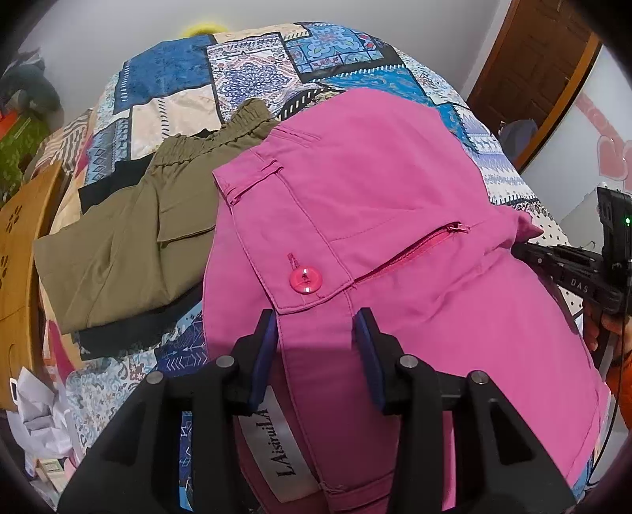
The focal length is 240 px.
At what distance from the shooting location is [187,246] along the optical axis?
0.613 ft

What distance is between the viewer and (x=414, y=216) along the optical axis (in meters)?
0.146

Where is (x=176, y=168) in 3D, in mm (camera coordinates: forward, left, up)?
(232, 161, 100)

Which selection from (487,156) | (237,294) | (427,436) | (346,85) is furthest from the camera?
(346,85)

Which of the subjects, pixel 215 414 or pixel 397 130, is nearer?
pixel 215 414

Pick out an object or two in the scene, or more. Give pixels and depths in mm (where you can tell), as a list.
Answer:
- bed (253, 75): 369 mm
- dark garment (107, 340)

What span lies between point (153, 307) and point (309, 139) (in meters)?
0.193

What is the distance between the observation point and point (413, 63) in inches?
15.07

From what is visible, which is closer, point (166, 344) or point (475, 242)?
point (475, 242)

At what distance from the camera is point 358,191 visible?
0.155m

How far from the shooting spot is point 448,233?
142 millimetres

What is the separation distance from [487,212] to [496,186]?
21.3 cm

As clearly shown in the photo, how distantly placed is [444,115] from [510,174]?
16.2cm

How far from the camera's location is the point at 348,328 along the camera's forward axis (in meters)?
0.109

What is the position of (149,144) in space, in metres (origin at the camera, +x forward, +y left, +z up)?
(0.287, 0.264, 0.174)

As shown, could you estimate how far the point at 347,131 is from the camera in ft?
0.590

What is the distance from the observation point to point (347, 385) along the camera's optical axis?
9.5 centimetres

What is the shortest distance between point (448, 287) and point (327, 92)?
0.272 m
